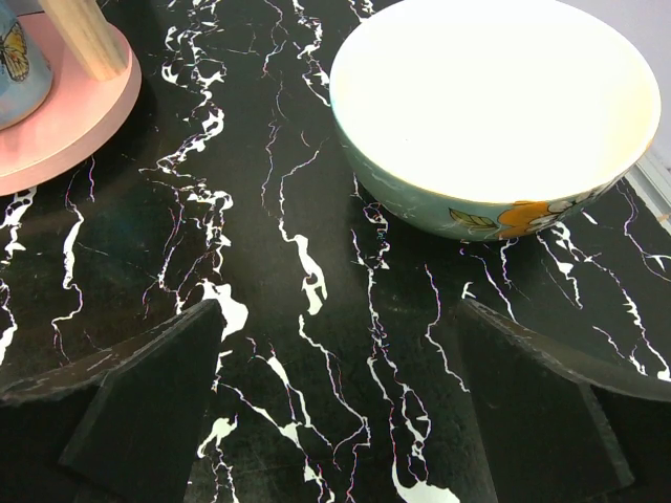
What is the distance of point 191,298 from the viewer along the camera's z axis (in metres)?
0.234

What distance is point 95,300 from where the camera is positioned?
237 mm

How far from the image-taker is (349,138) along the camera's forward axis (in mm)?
186

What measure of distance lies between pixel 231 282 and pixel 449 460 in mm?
147

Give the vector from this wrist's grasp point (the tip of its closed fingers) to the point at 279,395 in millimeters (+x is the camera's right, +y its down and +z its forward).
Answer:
(-28, 51, 56)

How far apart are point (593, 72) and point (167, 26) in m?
0.346

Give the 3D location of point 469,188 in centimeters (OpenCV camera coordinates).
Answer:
(7.7, -4.0, 24.3)

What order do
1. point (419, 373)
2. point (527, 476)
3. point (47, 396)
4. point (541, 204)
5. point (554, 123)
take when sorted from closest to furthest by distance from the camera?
point (47, 396)
point (527, 476)
point (541, 204)
point (419, 373)
point (554, 123)

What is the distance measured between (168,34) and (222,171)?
17.7 cm

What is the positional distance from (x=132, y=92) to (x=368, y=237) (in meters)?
0.202

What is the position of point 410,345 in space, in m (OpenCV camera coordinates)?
(0.037, 0.047, 0.214)

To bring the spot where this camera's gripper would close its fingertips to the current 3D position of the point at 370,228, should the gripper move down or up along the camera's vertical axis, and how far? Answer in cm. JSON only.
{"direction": "up", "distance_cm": 3.6}

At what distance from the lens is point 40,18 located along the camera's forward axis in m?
0.309

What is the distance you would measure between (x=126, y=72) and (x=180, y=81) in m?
0.047

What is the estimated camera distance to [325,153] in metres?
0.283

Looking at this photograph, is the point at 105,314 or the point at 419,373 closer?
the point at 419,373

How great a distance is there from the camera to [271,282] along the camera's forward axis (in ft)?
0.776

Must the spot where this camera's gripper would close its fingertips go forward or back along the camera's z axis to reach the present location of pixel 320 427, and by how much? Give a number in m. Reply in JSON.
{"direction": "forward", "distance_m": 0.048}

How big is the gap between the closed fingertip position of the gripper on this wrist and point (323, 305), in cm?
7.9

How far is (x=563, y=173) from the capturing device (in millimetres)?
215

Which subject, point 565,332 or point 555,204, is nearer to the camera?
point 555,204

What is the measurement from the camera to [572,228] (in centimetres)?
24.3

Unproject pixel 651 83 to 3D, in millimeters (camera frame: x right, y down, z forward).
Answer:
(145, -80, 189)

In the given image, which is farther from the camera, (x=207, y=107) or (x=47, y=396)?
(x=207, y=107)

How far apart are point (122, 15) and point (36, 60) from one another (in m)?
0.147

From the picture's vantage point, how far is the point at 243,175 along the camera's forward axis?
0.908 ft

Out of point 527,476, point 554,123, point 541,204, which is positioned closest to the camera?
point 527,476
